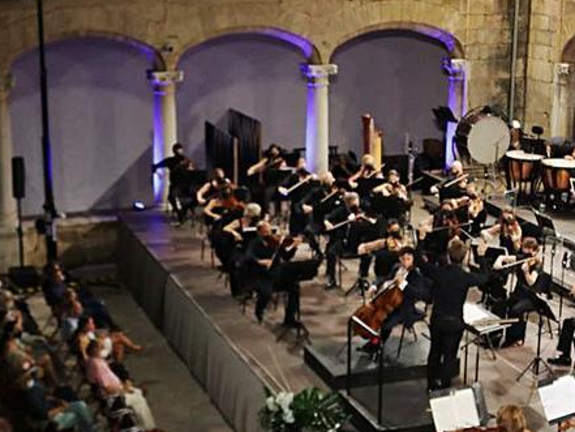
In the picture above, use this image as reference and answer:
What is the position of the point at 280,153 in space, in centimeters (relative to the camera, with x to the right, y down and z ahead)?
(-10, -90, 1770)

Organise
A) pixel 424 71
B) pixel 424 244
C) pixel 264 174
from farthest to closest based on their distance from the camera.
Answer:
pixel 424 71, pixel 264 174, pixel 424 244

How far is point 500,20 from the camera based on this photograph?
2009cm

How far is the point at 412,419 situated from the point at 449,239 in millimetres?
2391

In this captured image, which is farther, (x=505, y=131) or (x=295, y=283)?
(x=505, y=131)

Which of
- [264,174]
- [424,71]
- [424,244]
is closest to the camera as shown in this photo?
[424,244]

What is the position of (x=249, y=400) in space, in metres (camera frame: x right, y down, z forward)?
(-0.39, 1.90, 12.75)

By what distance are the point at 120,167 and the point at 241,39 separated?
9.68 feet

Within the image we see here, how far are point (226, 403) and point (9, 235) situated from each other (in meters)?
6.35

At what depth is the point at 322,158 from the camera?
1985 centimetres

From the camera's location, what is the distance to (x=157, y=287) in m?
16.7

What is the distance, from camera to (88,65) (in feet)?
64.2

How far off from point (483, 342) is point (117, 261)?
763 centimetres

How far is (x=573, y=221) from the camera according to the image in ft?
58.3

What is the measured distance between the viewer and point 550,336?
1413 cm

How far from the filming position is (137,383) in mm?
14842

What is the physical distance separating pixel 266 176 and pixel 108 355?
5025mm

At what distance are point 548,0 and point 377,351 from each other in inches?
365

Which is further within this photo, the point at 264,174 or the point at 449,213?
the point at 264,174

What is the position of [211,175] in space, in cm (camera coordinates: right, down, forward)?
(-108, -58, 1751)

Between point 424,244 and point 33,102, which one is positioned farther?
point 33,102

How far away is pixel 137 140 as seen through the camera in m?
20.3

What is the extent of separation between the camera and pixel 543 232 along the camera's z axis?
1473 cm
